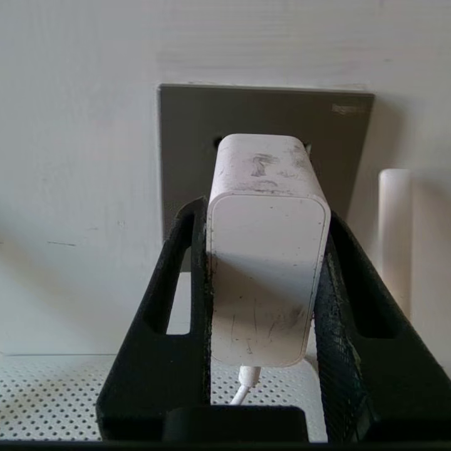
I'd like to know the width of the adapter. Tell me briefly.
It's about 0.029 metres across.
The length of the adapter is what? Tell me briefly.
About 0.069 metres.
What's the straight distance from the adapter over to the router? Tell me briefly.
Around 0.190 metres.
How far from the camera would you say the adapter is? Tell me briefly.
The camera is 0.101 metres from the adapter.
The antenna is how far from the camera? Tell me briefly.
Roughly 0.192 metres from the viewpoint.
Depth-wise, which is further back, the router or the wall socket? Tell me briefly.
I'd go with the router.
